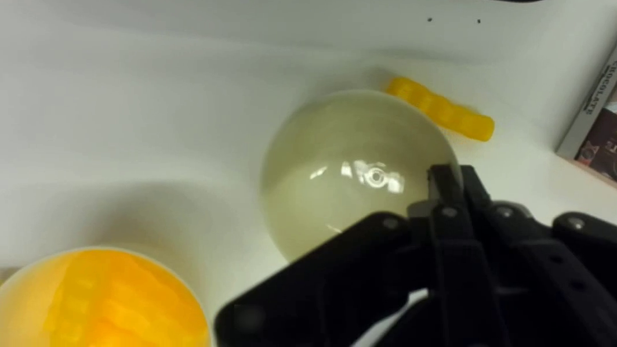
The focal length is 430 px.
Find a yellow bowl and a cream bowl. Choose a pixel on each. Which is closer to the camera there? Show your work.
Yellow bowl: pixel (33, 295), depth ≈ 16.0 cm
Cream bowl: pixel (346, 197), depth ≈ 18.1 cm
Depths: 16.0 < 18.1
Closer: yellow bowl
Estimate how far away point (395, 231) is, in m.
0.117
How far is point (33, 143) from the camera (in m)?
0.180
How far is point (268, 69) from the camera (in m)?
0.189
